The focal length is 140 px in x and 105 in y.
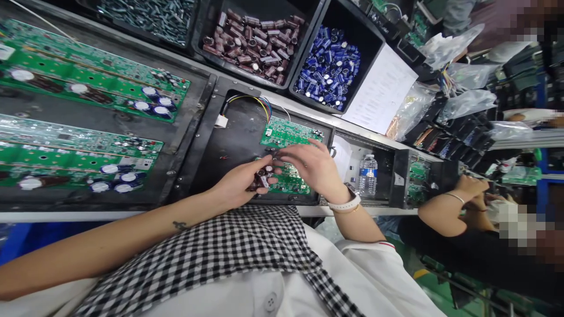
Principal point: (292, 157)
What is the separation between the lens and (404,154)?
53.0 centimetres

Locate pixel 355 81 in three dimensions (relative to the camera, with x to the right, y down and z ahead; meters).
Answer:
(0.168, -0.270, 0.368)

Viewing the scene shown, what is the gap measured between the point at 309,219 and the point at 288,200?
13.39 inches

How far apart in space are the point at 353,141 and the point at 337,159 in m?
0.17

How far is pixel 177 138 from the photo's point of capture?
0.20 m

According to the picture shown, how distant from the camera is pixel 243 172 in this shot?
0.21 metres

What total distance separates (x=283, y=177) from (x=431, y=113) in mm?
675

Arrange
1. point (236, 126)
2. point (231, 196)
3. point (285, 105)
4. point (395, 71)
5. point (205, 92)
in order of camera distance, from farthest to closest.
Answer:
1. point (395, 71)
2. point (285, 105)
3. point (236, 126)
4. point (205, 92)
5. point (231, 196)

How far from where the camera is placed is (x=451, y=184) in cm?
60.3

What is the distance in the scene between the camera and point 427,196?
0.64 m

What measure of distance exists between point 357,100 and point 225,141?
17.87 inches

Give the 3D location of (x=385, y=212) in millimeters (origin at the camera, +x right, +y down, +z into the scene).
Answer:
(338, 269, 504)

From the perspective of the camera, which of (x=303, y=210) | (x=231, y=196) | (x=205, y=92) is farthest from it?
(x=303, y=210)

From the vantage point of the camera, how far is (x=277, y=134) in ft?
1.07

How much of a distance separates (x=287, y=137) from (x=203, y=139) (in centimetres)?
17.5

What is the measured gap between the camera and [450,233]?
0.43 meters

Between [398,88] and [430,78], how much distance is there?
0.12 metres

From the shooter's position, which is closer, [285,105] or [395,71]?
[285,105]

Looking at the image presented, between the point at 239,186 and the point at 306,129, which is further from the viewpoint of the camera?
the point at 306,129

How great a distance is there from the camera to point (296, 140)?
351 millimetres

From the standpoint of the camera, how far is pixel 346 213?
10.02 inches

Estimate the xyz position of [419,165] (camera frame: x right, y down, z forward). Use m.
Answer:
(0.584, 0.049, 0.636)

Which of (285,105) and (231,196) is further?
(285,105)
